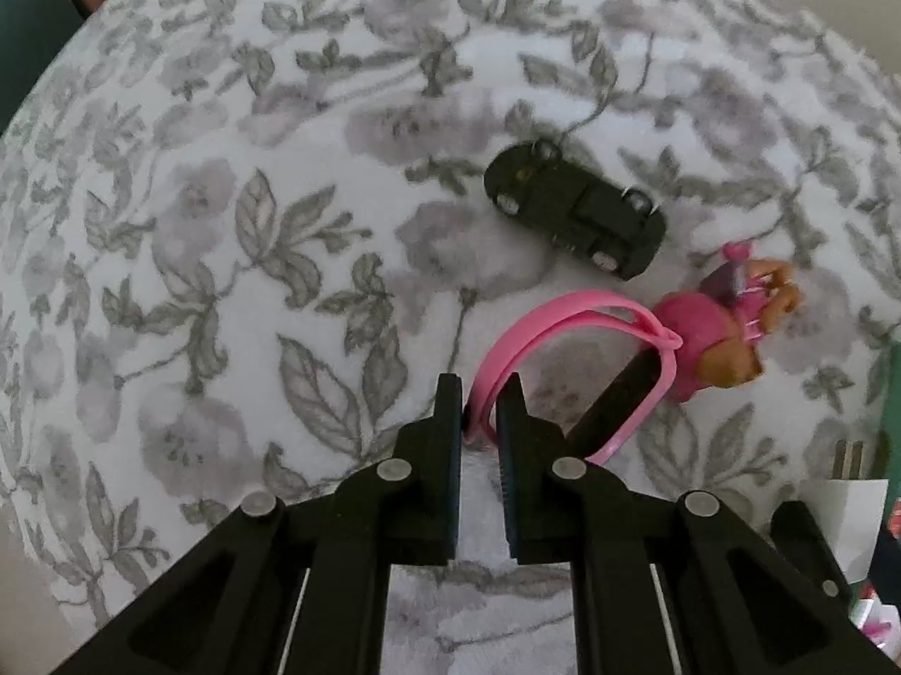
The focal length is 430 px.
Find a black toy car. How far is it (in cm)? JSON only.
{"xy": [613, 225], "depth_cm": 15.7}
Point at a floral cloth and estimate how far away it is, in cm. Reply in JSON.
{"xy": [229, 241], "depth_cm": 19.5}
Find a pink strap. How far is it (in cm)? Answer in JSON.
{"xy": [574, 311], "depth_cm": 12.1}
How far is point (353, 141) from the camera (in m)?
0.21
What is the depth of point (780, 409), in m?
0.15
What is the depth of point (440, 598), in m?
0.14
